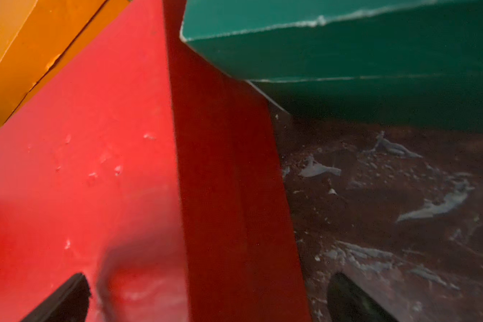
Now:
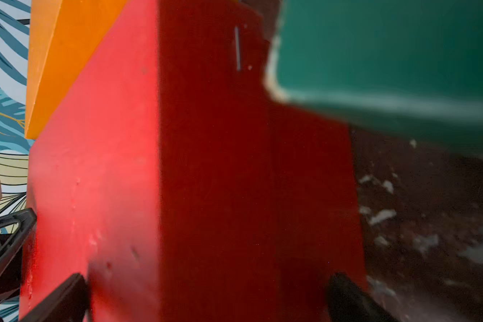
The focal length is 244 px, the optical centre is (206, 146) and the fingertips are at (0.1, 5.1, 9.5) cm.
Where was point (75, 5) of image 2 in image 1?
[44, 14]
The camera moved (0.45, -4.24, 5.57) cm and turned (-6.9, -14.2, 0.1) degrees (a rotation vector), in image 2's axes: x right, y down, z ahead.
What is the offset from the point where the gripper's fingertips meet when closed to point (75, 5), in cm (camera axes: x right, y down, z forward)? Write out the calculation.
Same point in image 1: (44, 14)
Lens distortion: small
Without the rotation = (44, 14) rotated by (6.9, 14.2, -0.1) degrees = (112, -7)
Parallax in x = 112 - 75 = 37 px
Pixels from centre = 112 - 206 = -94 px
Depth = (focal length * move right - pixels from centre * move ahead) / parallax = (244 * 0.45 - (-94) * 5.57) / 37 = (109.8 - (-523.58)) / 37 = 633.38 / 37 = 17.1 cm
Right of the camera: about -9.2 cm
Down from the camera: about -9.2 cm
From the fingertips = (right, down, depth) - fingertips = (-9.2, -9.2, 17.1) - (0.1, 5.1, 9.5) = (-9.3, -14.3, 7.6) cm
If I closed now, would that point be between the fingertips? no
